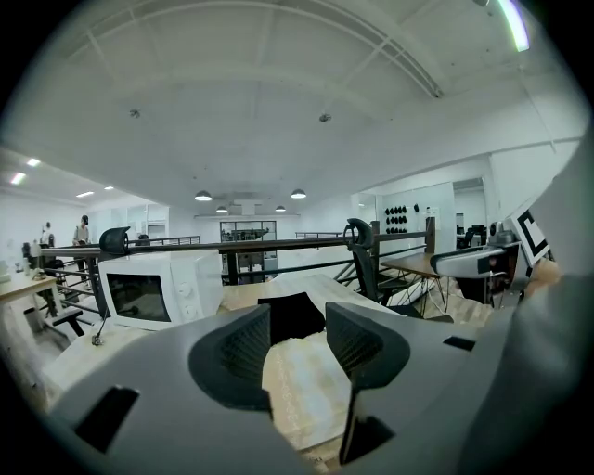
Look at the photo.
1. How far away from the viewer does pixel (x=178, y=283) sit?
32.1 cm
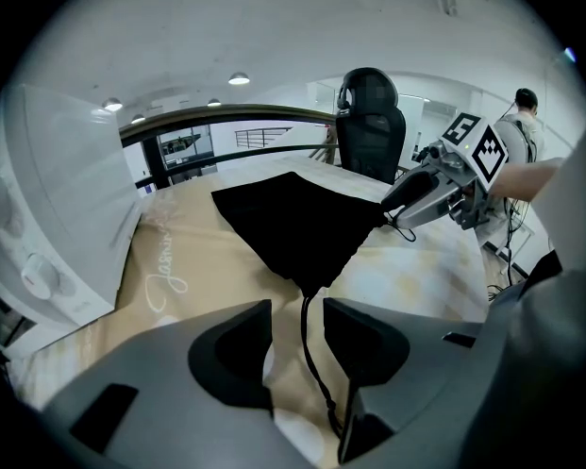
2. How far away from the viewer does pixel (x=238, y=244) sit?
19.0 cm
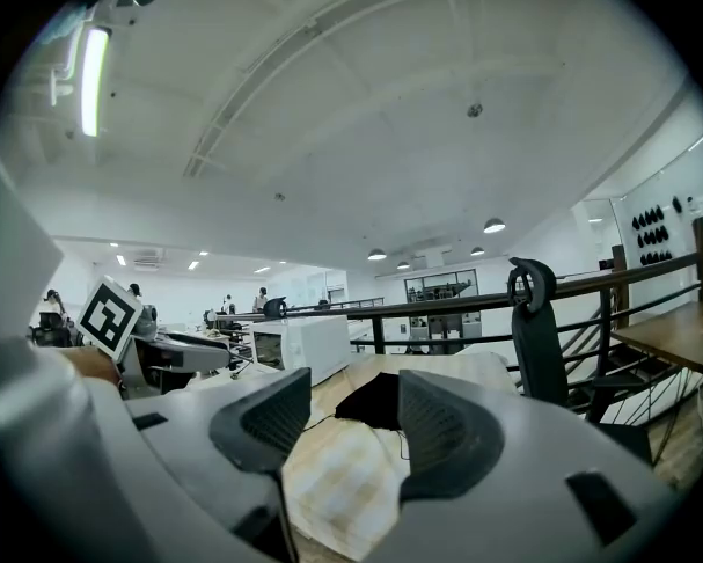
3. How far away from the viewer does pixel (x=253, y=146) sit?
204.8 cm
